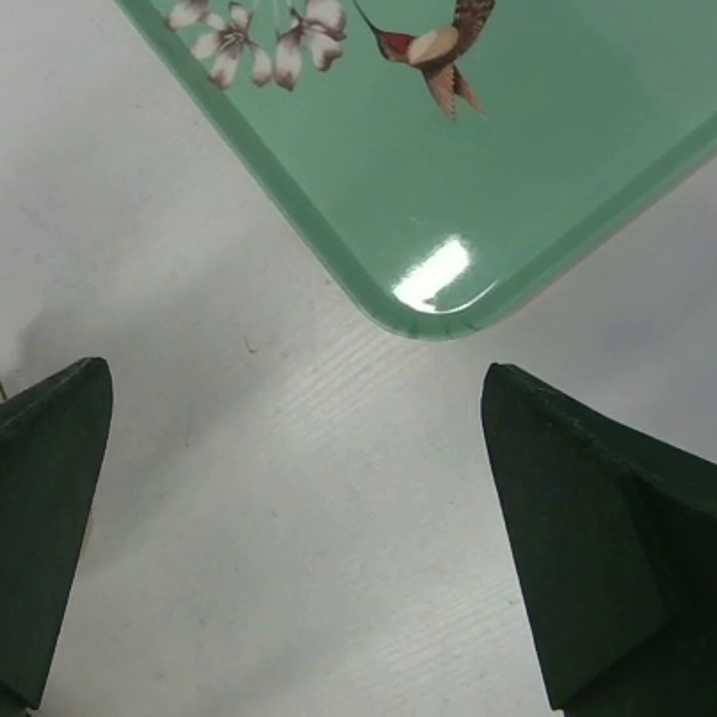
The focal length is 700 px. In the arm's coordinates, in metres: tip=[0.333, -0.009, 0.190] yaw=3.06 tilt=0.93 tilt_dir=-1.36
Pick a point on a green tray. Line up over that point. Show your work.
Green tray: at (639, 40)
Spot straight below the gripper: (451, 331)
Gap right in the picture ≈ 0.080 m
Gap up in the picture ≈ 0.125 m
Picture right, in the arm's axes = (cos(yaw), sin(yaw)) = (cos(3.06), sin(3.06)) = (-0.997, 0.082)
Picture up, in the arm's axes = (-sin(yaw), cos(yaw)) = (-0.082, -0.997)
Move = gap right * picture right + gap up * picture up = 0.080 * (-0.997, 0.082) + 0.125 * (-0.082, -0.997) = (-0.090, -0.118) m
Goal = tip + move = (0.333, -0.009) + (-0.090, -0.118) = (0.243, -0.127) m
Distance to move = sqrt((-0.090)^2 + (-0.118)^2) = 0.148 m
Lined up before moving (within 0.02 m)? 0.148 >= 0.02, so no
